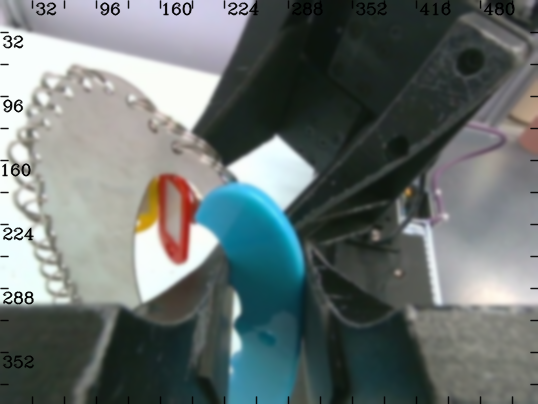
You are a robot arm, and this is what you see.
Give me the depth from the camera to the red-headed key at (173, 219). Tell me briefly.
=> 0.151 m or so.
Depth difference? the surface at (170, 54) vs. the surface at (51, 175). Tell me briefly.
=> Estimated 0.590 m.
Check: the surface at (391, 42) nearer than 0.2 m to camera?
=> yes
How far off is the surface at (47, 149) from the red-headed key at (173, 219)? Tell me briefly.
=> Looks like 0.057 m.
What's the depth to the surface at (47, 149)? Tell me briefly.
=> About 0.134 m.
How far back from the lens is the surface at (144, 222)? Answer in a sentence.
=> It's about 0.152 m away.
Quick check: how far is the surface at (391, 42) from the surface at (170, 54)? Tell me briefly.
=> 0.712 m
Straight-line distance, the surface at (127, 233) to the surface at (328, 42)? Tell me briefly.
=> ~0.120 m
